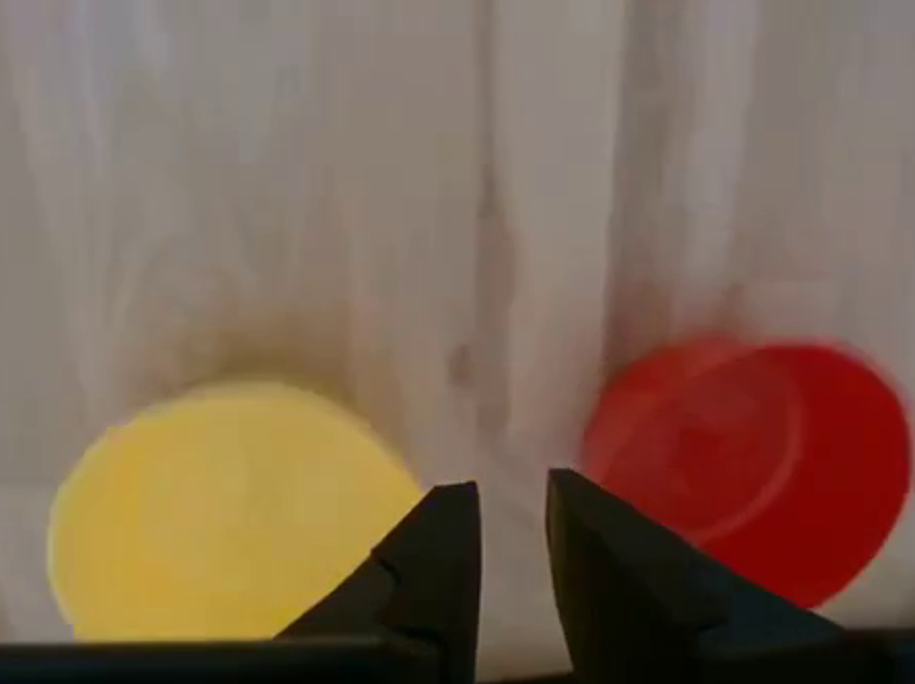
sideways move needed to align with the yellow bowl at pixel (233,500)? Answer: 0.079m to the left
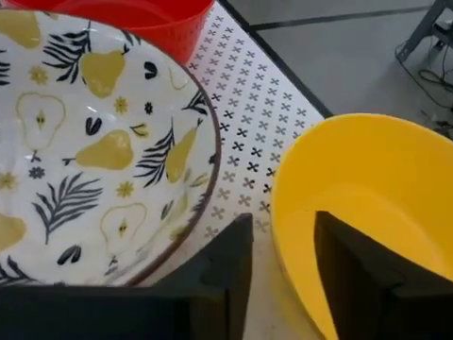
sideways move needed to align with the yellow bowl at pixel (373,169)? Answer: 0.053m to the right
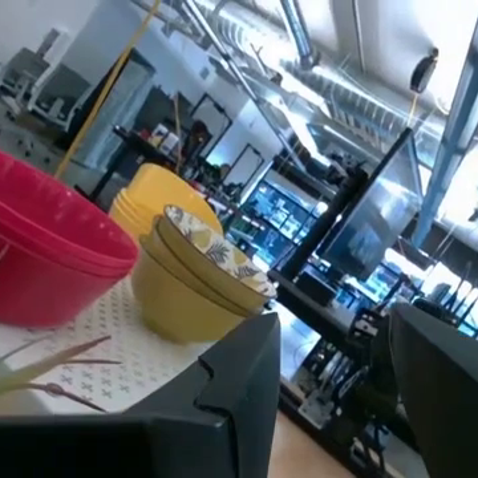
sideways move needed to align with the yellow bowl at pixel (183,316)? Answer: 0.092m to the left
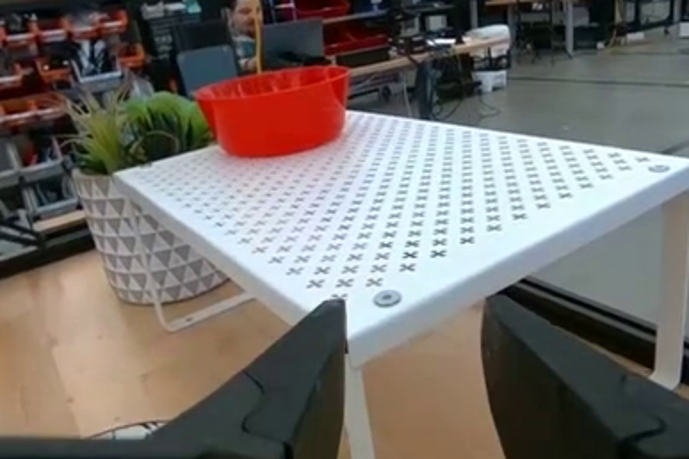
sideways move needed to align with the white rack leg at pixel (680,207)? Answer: 0.153m to the right
